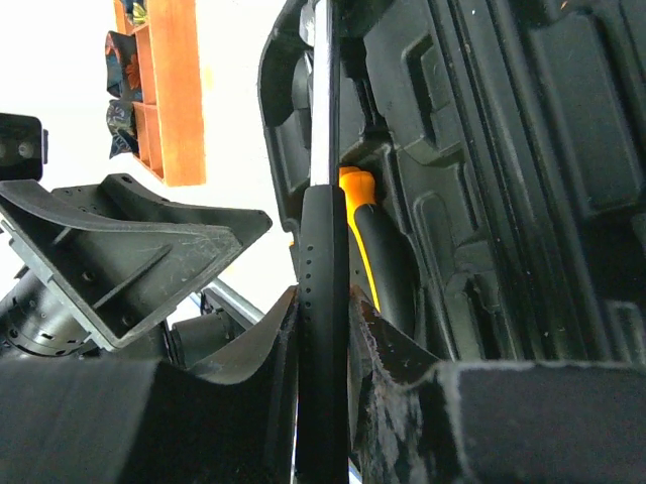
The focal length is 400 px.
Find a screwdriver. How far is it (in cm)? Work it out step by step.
Pixel: (324, 271)
Opposite edges: (300, 242), (347, 242)
Apparent size = 347 − 300 = 47 px
Actual size ≈ 1.5 cm
Distance = focal length × actual size ÷ apparent size = 400 × 1.5 ÷ 47 = 12.8 cm
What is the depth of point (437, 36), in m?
0.130
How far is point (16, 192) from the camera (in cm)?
19.2
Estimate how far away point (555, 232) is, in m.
0.110
